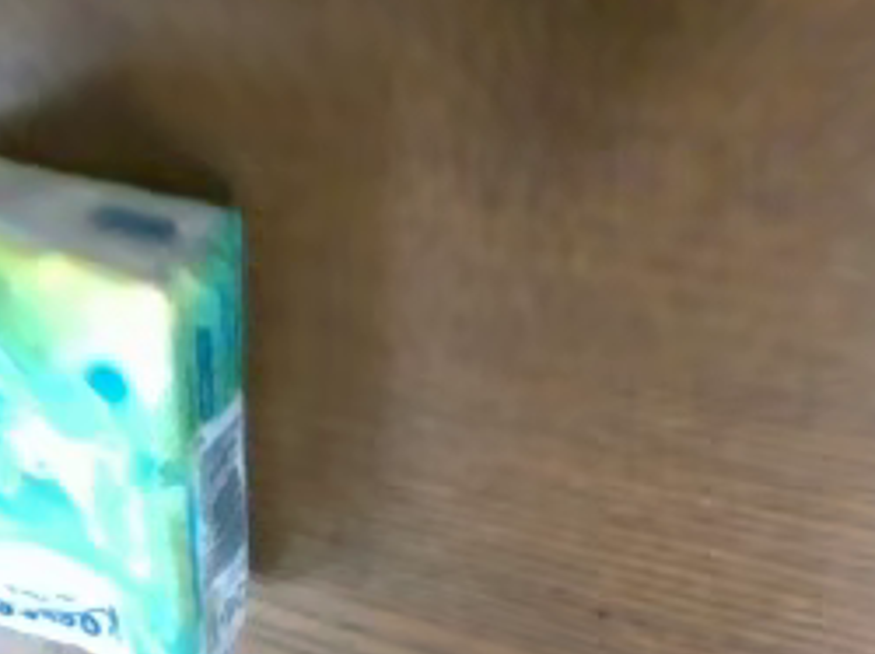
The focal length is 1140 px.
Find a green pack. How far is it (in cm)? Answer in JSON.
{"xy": [50, 281], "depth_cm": 14.2}
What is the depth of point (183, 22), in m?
0.149
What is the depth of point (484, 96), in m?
0.137
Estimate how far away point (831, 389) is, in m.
0.136
